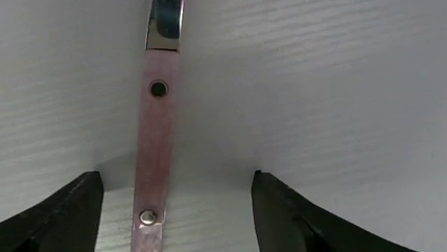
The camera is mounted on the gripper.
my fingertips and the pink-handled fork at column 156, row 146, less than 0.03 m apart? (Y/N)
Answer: Y
